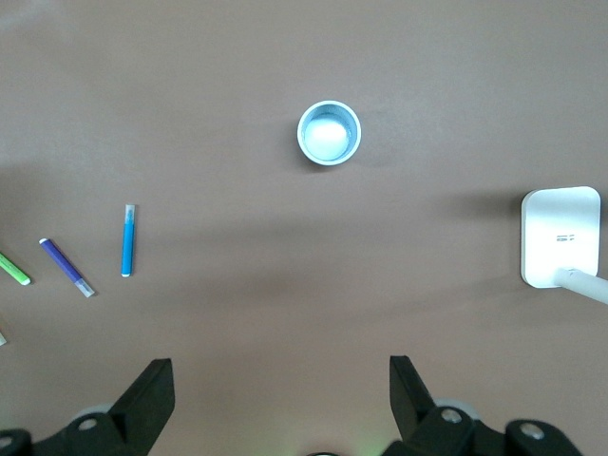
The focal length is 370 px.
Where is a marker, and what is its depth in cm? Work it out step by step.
Location: (47, 244)
Edges: (41, 238), (91, 295)
Apparent size = sqrt((91 - 41)^2 + (295 - 238)^2) = 76 px
Actual size: about 13.3 cm
Distance from the camera = focal length * actual size / apparent size = 370 * 13.3 / 76 = 64.8 cm
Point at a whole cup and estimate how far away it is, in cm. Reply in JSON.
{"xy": [328, 127], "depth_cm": 60.3}
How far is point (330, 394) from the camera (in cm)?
69.3
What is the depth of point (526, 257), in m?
0.622
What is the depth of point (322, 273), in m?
0.653
